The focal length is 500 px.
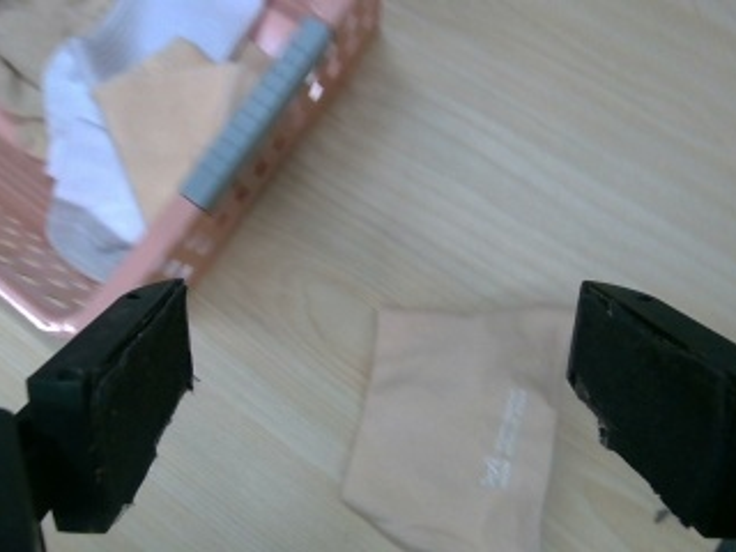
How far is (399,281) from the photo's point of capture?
24.5cm

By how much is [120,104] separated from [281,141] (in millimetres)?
80

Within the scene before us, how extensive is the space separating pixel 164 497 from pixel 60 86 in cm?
21.0

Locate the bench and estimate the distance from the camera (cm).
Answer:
(596,139), 25.2 cm

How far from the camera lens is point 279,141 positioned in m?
0.231

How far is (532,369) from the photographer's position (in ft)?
0.775

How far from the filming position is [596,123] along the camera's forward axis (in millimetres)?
253

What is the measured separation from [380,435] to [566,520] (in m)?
0.090

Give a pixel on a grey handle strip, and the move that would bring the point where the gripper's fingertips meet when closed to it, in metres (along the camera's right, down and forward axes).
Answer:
[258,113], offset (-0.039, -0.062, 0.057)

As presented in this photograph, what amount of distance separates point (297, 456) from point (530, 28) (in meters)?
0.243

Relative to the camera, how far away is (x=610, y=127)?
0.828 feet

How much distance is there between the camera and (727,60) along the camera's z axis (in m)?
0.255

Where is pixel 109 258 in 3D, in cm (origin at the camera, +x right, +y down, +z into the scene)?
(-12.7, -0.9, 23.7)

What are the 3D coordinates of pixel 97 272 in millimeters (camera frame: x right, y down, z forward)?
(-129, -2, 230)

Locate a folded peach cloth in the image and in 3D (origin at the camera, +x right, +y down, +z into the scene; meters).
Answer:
(458,424), at (0.041, 0.069, 0.234)

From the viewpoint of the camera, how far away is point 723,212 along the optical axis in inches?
9.66

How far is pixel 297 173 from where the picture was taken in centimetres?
25.4

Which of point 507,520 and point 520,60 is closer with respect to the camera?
point 507,520
